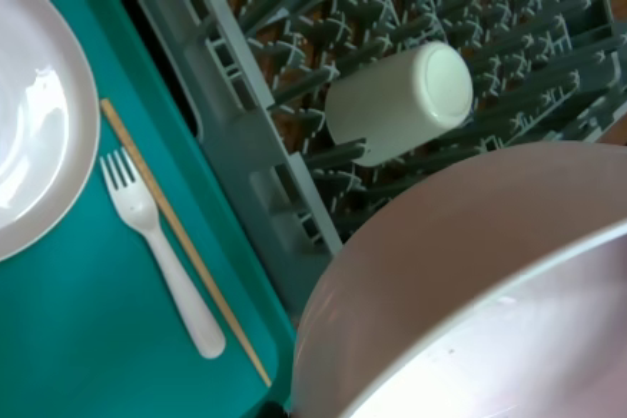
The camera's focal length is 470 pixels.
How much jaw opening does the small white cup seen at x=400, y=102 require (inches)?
about 2.4 inches

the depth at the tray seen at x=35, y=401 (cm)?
about 29.0 centimetres

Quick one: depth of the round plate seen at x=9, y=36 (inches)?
about 10.6 inches

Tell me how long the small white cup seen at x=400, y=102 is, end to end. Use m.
about 0.102 metres

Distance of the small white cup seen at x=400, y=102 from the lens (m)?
about 0.304 metres

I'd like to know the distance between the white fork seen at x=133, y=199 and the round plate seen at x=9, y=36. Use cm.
about 11.6 centimetres

